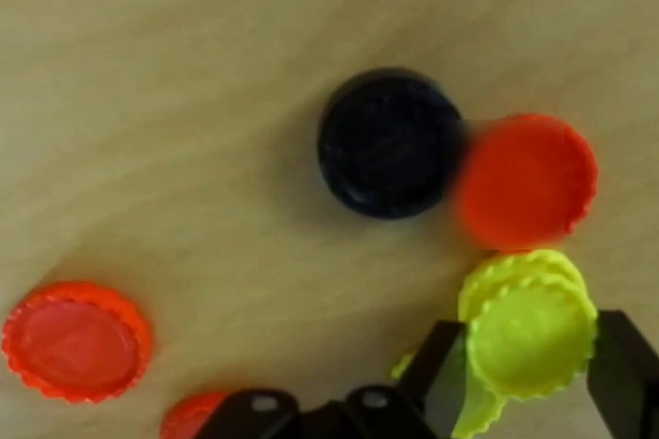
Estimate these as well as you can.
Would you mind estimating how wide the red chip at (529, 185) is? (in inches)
About 1.3 inches.
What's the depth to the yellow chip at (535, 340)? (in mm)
I'd estimate 166 millimeters.
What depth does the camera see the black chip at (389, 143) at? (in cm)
I'd say 14.8 centimeters.
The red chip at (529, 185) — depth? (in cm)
Its depth is about 16.0 centimeters.
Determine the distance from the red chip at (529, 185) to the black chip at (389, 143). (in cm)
About 3.5 centimeters, straight-line.
